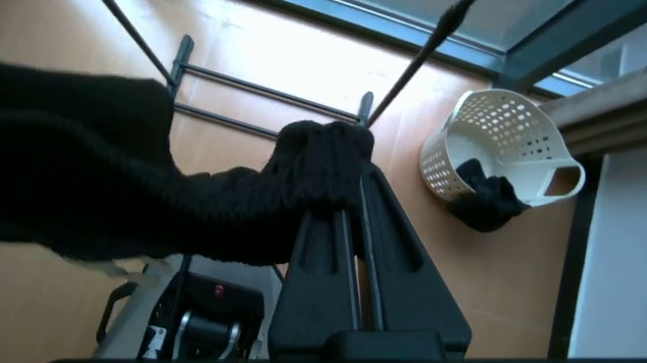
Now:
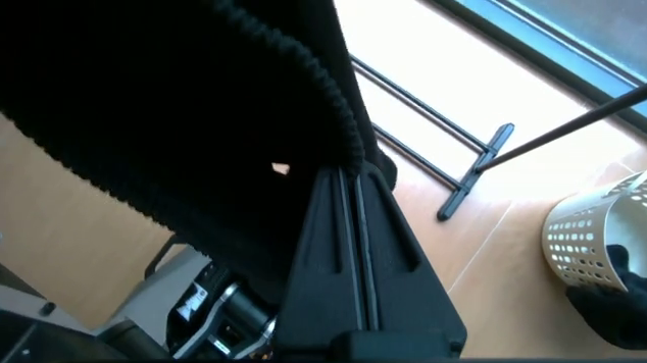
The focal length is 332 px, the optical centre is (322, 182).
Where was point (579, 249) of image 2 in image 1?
[441, 174]
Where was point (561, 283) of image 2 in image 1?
[443, 202]
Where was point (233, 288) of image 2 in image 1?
[187, 315]
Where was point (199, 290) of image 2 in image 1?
[157, 330]
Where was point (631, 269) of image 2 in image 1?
[485, 173]
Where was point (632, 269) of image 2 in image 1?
[486, 173]
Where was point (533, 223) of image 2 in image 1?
[411, 165]
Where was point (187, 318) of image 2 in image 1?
[155, 358]
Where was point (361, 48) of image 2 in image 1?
[226, 64]
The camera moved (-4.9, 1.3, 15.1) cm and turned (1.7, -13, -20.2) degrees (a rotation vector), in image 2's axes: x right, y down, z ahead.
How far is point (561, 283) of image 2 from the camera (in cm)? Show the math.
Match in image 1: (443, 202)
Lens distortion: small
Without the rotation = (443, 202) rotated by (-1.7, 13, 20.2) degrees = (518, 274)
Parallax in x = 518 − 561 = -43 px
Pixels from centre = 518 − 322 = 196 px
Depth = (focal length × move right − pixels from centre × move ahead) / parallax = (332 × (-4.9) − 196 × 15.1) / (-43) = (-1626.8 − 2959.6) / (-43) = -4586.4 / (-43) = 106.7 cm
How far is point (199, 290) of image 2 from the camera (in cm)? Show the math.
Match in image 1: (157, 330)
Lens distortion: small
Without the rotation = (157, 330) rotated by (-1.7, 13, 20.2) degrees = (202, 279)
Parallax in y = 279 − 290 = -11 px
Pixels from centre = 279 − 182 = 97 px
Depth = (focal length × move down − pixels from centre × move ahead) / parallax = (332 × 1.3 − 97 × 15.1) / (-11) = (431.6 − 1464.7) / (-11) = -1033.1 / (-11) = 93.9 cm
